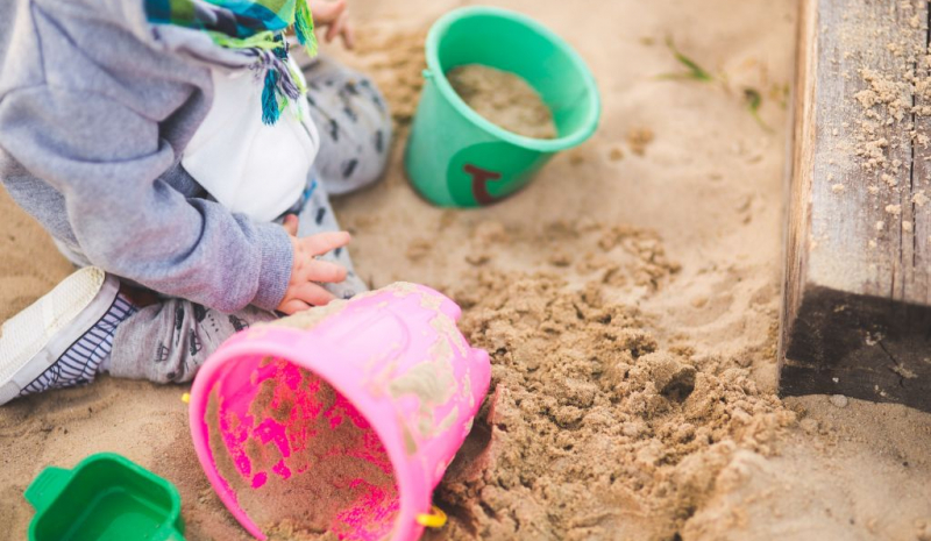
Question: How far do you reckon the green plastic bucket at x=475, y=140 is from the spot at pixel x=530, y=45?
[1] 13 centimeters
[2] 19 centimeters
[3] 9 centimeters
Answer: [1] 13 centimeters

Question: How far do you reckon the spot at pixel x=48, y=258 is from the spot at pixel x=753, y=369?
[1] 19 centimeters
[2] 33 centimeters
[3] 57 centimeters
Answer: [3] 57 centimeters

Question: Could you figure out which of the spot at pixel x=753, y=369 and the spot at pixel x=530, y=45 is farther away?
[1] the spot at pixel x=530, y=45
[2] the spot at pixel x=753, y=369
Answer: [1] the spot at pixel x=530, y=45

Question: Estimate how far from the lens the green plastic bucket at x=475, y=140 is.
[1] 96 centimeters
[2] 53 centimeters
Answer: [1] 96 centimeters

Question: Please report the distance between the lens and the spot at pixel x=48, y=258.
[1] 138 centimeters
[2] 94 centimeters
[3] 64 centimeters
Answer: [2] 94 centimeters

Question: Estimate depth: the spot at pixel x=19, y=292.
[1] 271 centimeters
[2] 468 centimeters
[3] 91 centimeters
[4] 158 centimeters
Answer: [3] 91 centimeters

